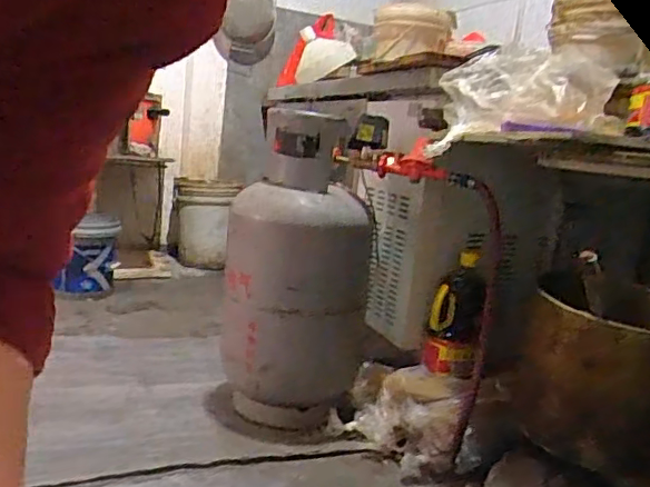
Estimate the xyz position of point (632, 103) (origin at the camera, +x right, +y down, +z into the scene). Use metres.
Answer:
(0.613, -0.278, 1.255)

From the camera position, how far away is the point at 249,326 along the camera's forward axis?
49.24 inches

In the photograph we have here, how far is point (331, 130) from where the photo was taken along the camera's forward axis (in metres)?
1.249

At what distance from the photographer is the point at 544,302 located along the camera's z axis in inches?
41.09

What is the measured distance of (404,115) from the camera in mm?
1325

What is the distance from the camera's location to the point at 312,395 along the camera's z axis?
1.263 meters

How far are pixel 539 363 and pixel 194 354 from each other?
3.237 ft

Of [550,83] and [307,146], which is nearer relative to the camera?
[550,83]

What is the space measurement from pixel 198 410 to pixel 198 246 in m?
1.311

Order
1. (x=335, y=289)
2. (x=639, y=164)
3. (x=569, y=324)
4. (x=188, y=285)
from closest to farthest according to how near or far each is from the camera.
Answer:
(x=569, y=324), (x=639, y=164), (x=335, y=289), (x=188, y=285)

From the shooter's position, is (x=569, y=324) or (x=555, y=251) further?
(x=555, y=251)

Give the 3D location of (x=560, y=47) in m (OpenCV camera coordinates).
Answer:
(0.588, -0.491, 1.573)

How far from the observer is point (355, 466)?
1.170m

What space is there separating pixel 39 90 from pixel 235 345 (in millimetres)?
1069

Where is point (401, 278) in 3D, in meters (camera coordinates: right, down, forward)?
(0.168, 0.077, 1.391)

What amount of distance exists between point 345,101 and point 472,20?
28.29 inches

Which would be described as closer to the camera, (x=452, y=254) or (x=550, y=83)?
(x=550, y=83)

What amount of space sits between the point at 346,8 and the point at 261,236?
173.2 cm

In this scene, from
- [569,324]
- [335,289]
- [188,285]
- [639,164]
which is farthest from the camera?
[188,285]

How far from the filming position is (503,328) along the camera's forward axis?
1224 mm

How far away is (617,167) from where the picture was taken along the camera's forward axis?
1128 mm

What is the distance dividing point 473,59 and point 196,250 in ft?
5.420

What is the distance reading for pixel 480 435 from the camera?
3.755 ft
